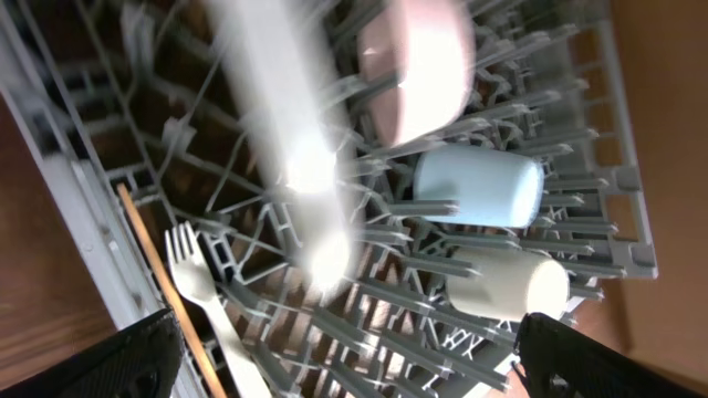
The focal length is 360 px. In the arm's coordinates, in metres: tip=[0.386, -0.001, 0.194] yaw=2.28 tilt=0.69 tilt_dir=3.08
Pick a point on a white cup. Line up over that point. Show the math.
White cup: pixel (503, 284)
Where the gripper would land: (220, 256)
Error right in the picture ≈ 0.220 m
Error up in the picture ≈ -0.028 m
Picture right, in the arm's axes = (cos(yaw), sin(yaw)) = (cos(2.28), sin(2.28)) = (-0.651, 0.759)
Picture up, in the arm's axes = (-sin(yaw), cos(yaw)) = (-0.759, -0.651)
Move = error right × picture right + error up × picture up = 0.220 × (-0.651, 0.759) + (-0.028) × (-0.759, -0.651) = (-0.122, 0.185) m
New position = tip + move = (0.386, -0.001) + (-0.122, 0.185) = (0.264, 0.184) m
Distance to move = √((-0.122)² + 0.185²) = 0.222 m
Already lined up (within 0.02 m)? 0.222 ≥ 0.02, so no
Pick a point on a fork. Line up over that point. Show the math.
Fork: pixel (205, 293)
Where the gripper would land: (220, 256)
Error right in the picture ≈ -0.011 m
Error up in the picture ≈ -0.022 m
Picture right, in the arm's axes = (cos(yaw), sin(yaw)) = (cos(2.28), sin(2.28)) = (-0.651, 0.759)
Picture up, in the arm's axes = (-sin(yaw), cos(yaw)) = (-0.759, -0.651)
Move = error right × picture right + error up × picture up = -0.011 × (-0.651, 0.759) + (-0.022) × (-0.759, -0.651) = (0.024, 0.006) m
New position = tip + move = (0.386, -0.001) + (0.024, 0.006) = (0.410, 0.005) m
Distance to move = √(0.024² + 0.006²) = 0.025 m
Already lined up (within 0.02 m)? 0.025 ≥ 0.02, so no
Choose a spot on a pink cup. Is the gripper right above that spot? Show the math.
Pink cup: pixel (418, 61)
Where the gripper would land: (220, 256)
Error right in the picture ≈ 0.090 m
Error up in the picture ≈ 0.122 m
Picture right, in the arm's axes = (cos(yaw), sin(yaw)) = (cos(2.28), sin(2.28)) = (-0.651, 0.759)
Picture up, in the arm's axes = (-sin(yaw), cos(yaw)) = (-0.759, -0.651)
Move = error right × picture right + error up × picture up = 0.090 × (-0.651, 0.759) + 0.122 × (-0.759, -0.651) = (-0.151, -0.011) m
New position = tip + move = (0.386, -0.001) + (-0.151, -0.011) = (0.235, -0.012) m
Distance to move = √((-0.151)² + (-0.011)²) = 0.151 m
Lined up (within 0.02 m)? 0.151 ≥ 0.02, so no
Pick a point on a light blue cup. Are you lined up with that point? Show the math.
Light blue cup: pixel (477, 189)
Where the gripper would land: (220, 256)
Error right in the picture ≈ 0.180 m
Error up in the picture ≈ 0.051 m
Picture right, in the arm's axes = (cos(yaw), sin(yaw)) = (cos(2.28), sin(2.28)) = (-0.651, 0.759)
Picture up, in the arm's axes = (-sin(yaw), cos(yaw)) = (-0.759, -0.651)
Move = error right × picture right + error up × picture up = 0.180 × (-0.651, 0.759) + 0.051 × (-0.759, -0.651) = (-0.156, 0.103) m
New position = tip + move = (0.386, -0.001) + (-0.156, 0.103) = (0.230, 0.102) m
Distance to move = √((-0.156)² + 0.103²) = 0.187 m
Lined up (within 0.02 m)? 0.187 ≥ 0.02, so no
